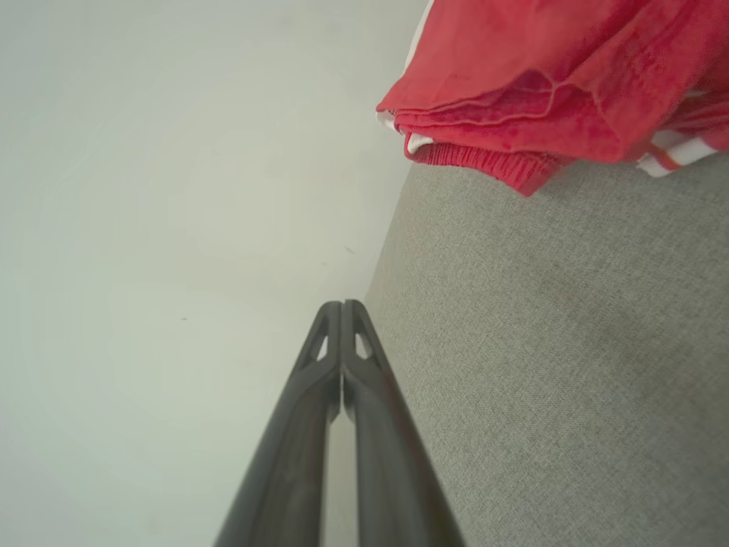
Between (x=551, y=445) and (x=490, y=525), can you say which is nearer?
(x=551, y=445)

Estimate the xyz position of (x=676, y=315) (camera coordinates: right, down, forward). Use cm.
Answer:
(12.1, 1.6, 14.2)

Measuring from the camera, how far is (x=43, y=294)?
0.465 metres

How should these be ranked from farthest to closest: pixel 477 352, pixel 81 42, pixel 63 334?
pixel 63 334
pixel 81 42
pixel 477 352

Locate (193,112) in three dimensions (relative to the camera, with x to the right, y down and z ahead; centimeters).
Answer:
(-20.2, -19.0, 44.7)

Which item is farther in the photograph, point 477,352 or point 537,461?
point 477,352

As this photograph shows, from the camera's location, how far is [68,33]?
0.399 metres

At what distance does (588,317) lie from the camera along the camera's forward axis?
6.99 inches

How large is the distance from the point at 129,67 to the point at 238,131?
13.1 cm

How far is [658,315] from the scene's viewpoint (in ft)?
0.485

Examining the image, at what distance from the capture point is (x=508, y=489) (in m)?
0.194

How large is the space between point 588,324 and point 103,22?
53.9 cm

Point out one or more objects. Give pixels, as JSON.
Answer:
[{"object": "garment", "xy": [553, 84]}]

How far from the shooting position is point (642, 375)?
148mm

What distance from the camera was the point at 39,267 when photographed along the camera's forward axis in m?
0.456

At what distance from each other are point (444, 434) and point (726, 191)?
206mm

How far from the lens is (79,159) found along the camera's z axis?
43.5 cm

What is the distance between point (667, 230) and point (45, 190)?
1.922 ft
